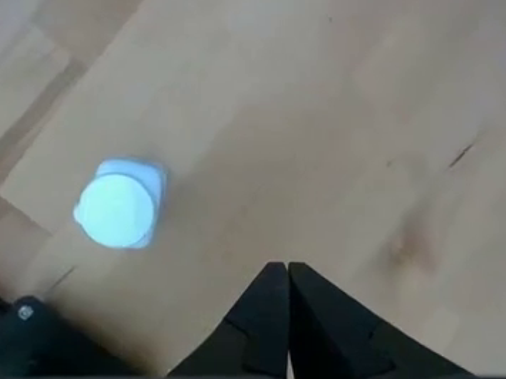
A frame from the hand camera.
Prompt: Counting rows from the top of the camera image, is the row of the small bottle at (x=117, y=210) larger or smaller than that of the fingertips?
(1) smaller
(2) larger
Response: (1) smaller

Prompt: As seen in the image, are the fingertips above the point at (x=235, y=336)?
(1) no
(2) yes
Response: (2) yes

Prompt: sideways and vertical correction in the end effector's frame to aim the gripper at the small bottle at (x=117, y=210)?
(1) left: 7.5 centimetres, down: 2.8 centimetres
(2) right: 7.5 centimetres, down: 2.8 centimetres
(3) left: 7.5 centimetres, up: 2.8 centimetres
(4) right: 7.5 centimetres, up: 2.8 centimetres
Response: (1) left: 7.5 centimetres, down: 2.8 centimetres

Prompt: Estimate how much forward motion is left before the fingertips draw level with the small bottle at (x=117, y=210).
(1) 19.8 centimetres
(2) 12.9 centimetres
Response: (2) 12.9 centimetres

